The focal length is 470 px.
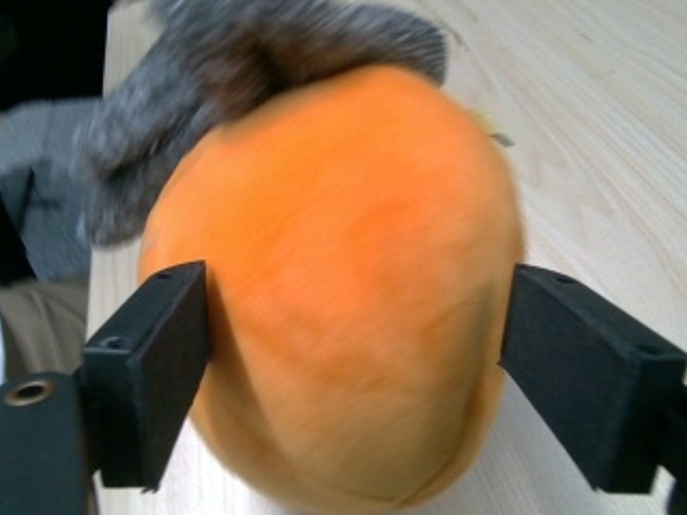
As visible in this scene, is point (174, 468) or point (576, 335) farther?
point (174, 468)

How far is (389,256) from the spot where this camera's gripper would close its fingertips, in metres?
0.012

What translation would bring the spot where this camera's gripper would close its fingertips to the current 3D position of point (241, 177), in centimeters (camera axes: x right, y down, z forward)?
(-2.7, -2.7, 0.3)

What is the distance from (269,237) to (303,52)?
2.33 inches

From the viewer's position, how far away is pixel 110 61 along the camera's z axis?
0.357m

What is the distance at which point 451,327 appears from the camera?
0.094 m

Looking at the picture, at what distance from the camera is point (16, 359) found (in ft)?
0.919

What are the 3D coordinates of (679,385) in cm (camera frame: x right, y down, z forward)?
(4.7, 1.8, 6.8)

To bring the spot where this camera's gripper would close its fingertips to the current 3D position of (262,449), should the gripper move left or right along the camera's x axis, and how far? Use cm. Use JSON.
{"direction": "left", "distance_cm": 1.7}

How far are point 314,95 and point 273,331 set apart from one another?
69 millimetres

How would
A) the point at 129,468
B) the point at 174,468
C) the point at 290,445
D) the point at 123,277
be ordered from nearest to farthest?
the point at 129,468, the point at 290,445, the point at 174,468, the point at 123,277

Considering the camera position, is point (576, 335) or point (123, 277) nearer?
point (576, 335)

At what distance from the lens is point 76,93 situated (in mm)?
1190

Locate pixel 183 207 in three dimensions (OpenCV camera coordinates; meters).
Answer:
(-0.038, -0.012, 0.108)

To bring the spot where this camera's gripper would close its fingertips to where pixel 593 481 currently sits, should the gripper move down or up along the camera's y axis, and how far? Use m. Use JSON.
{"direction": "down", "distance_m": 0.028}

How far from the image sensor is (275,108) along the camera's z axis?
0.127m

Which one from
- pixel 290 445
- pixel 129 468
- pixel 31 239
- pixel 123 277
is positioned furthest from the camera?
pixel 31 239

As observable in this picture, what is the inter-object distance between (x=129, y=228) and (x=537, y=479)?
169 millimetres

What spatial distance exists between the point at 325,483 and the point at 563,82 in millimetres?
303

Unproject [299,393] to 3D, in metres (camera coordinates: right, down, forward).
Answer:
(-0.009, 0.026, 0.089)

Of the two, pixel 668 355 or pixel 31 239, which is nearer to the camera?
pixel 668 355

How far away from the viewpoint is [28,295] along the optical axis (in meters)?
0.314

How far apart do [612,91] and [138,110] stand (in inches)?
11.18

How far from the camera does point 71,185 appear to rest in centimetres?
125.3

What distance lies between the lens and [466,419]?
9.9cm

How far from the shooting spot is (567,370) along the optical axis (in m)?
0.081
